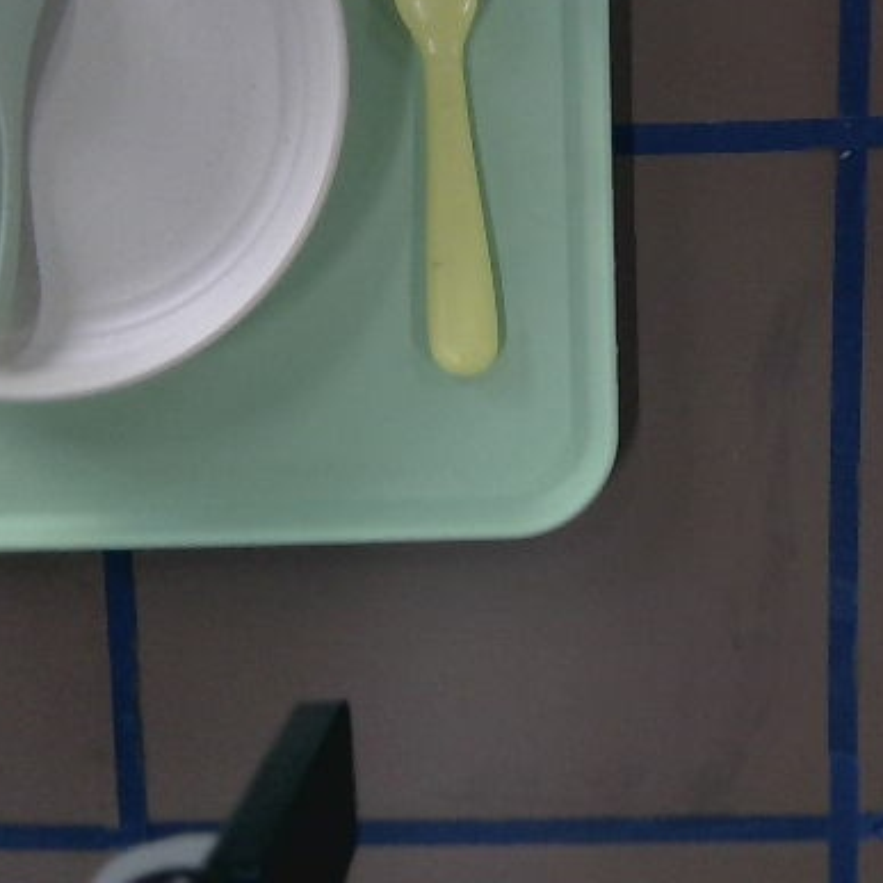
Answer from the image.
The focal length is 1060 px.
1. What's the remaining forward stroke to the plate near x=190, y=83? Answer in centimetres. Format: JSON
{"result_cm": 18.4}
